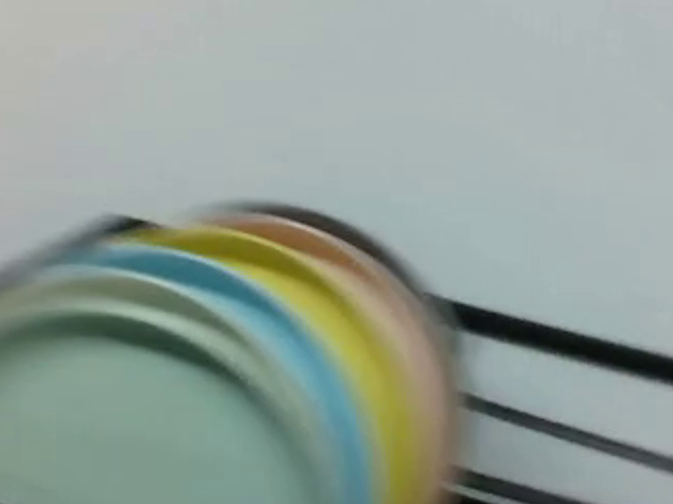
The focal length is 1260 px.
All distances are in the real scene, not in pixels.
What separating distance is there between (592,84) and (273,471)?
0.839 ft

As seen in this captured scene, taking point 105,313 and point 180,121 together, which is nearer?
point 105,313

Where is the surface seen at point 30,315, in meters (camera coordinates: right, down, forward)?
(-0.114, 0.024, 0.472)

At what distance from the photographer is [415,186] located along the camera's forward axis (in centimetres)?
64.7

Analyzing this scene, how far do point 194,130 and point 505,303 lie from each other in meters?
0.189

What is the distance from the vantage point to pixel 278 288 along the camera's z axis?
47.4 cm

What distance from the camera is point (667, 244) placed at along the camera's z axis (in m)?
0.609

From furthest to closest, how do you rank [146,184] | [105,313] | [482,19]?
[146,184] → [482,19] → [105,313]

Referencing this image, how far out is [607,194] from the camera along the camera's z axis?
2.008 ft

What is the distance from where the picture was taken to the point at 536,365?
0.667 metres

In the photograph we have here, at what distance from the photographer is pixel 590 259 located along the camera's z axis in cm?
62.6

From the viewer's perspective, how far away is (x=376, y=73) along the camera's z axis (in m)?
0.636

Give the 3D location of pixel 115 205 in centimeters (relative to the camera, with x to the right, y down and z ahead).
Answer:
(-12.4, -2.6, 72.0)

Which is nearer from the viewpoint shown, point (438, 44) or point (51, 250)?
point (438, 44)

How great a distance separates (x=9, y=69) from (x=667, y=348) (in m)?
0.385

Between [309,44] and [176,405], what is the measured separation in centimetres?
24.4

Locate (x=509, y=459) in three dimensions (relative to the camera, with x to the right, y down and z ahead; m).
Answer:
(0.096, 0.114, 0.690)

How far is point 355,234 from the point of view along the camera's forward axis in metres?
0.537

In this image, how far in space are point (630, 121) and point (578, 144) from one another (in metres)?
0.027

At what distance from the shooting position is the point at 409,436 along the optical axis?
487mm

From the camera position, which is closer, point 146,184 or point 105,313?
point 105,313

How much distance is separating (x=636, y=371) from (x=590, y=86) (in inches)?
5.70

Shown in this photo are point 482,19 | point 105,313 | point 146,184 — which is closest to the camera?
point 105,313
